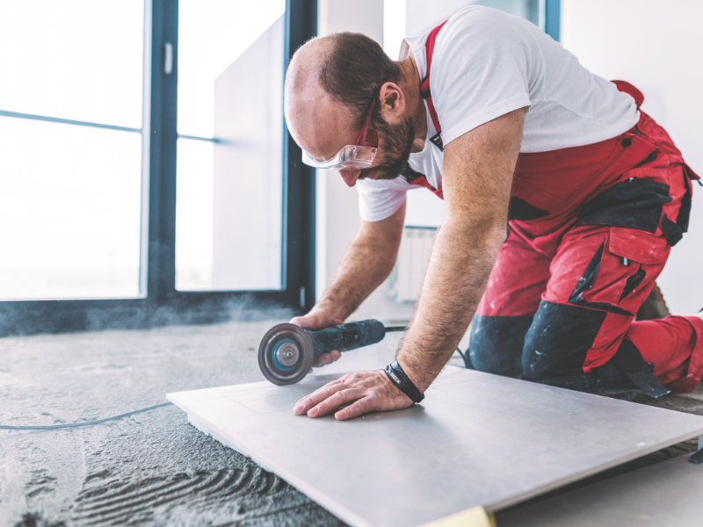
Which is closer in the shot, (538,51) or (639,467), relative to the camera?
(639,467)

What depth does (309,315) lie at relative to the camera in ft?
4.49

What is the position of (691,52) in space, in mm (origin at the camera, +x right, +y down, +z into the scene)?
(1553, -966, 2102)

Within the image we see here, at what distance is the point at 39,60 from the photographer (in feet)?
9.93

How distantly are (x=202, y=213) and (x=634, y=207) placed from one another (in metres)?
3.34

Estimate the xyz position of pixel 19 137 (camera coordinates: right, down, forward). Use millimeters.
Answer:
(-2117, -805, 2934)

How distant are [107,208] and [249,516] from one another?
3.07m

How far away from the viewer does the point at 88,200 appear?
3.19m

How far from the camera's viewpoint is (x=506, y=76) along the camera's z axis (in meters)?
0.99

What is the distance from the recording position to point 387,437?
770 mm

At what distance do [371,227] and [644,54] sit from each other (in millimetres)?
1799

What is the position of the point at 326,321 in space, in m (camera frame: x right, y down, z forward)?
(-0.08, 0.18, 1.38)

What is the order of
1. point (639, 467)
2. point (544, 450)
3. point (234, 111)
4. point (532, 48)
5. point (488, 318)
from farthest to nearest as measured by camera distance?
1. point (234, 111)
2. point (488, 318)
3. point (532, 48)
4. point (639, 467)
5. point (544, 450)

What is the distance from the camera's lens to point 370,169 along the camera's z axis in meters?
1.28

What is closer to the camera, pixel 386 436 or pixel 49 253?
pixel 386 436

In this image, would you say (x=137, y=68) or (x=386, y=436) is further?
(x=137, y=68)

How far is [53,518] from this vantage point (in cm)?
66

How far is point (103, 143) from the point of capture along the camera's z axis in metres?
3.19

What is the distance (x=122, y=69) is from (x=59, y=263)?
4.78 ft

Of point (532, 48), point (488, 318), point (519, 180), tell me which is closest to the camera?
point (532, 48)

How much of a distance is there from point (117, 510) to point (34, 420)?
650mm

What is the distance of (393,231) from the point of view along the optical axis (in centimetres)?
168

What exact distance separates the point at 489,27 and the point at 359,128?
366 mm
